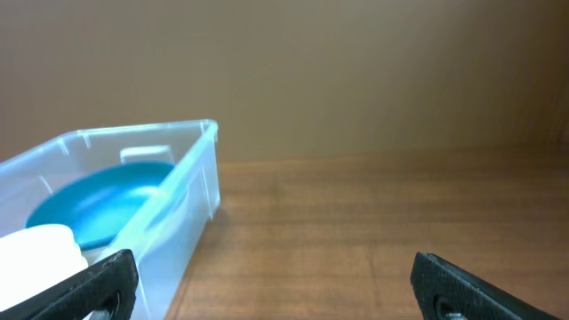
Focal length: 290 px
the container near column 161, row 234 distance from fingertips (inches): 9
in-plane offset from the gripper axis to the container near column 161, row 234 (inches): left 5; down 4
